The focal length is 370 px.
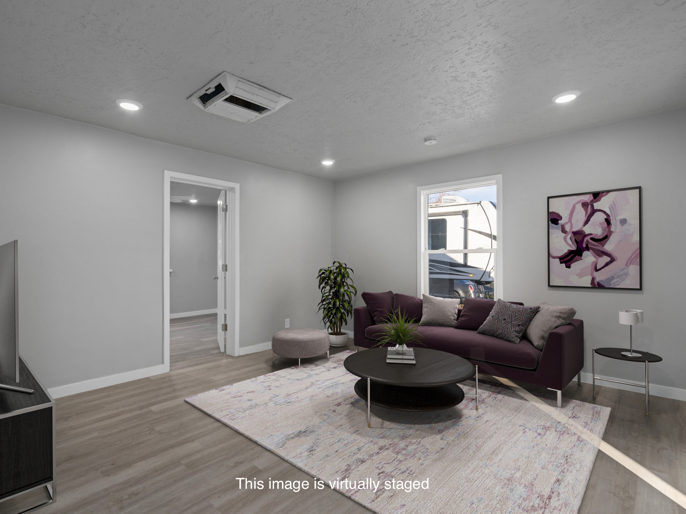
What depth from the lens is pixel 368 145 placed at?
4.33 metres

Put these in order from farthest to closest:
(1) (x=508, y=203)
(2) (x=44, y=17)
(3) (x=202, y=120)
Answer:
(1) (x=508, y=203) > (3) (x=202, y=120) > (2) (x=44, y=17)

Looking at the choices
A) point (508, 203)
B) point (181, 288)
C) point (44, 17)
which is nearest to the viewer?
point (44, 17)

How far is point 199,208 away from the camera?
26.7ft

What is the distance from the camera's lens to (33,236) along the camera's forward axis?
126 inches

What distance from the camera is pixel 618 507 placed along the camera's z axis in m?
1.95

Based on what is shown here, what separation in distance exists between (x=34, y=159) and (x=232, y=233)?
2.15 m

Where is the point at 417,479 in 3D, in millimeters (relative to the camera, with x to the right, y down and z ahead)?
(427, 1276, 2157)

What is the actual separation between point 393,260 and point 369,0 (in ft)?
12.4

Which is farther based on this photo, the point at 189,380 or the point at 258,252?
the point at 258,252

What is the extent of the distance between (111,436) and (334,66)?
3.05 m

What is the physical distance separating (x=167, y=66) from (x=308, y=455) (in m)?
2.76

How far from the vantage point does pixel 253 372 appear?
4.09 meters

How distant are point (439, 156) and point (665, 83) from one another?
2.29 m

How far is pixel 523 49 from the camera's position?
238cm

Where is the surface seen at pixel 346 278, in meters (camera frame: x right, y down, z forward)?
(0.05, 0.32, 5.68)

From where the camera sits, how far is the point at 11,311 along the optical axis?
179 centimetres

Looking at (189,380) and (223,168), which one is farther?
(223,168)

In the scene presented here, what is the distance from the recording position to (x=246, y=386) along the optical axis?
11.9 feet

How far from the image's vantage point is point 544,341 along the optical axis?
343 centimetres

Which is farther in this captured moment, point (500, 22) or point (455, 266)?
point (455, 266)

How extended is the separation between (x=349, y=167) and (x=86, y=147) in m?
3.13

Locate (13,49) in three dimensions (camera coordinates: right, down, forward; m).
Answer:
(-2.06, -1.30, 2.27)
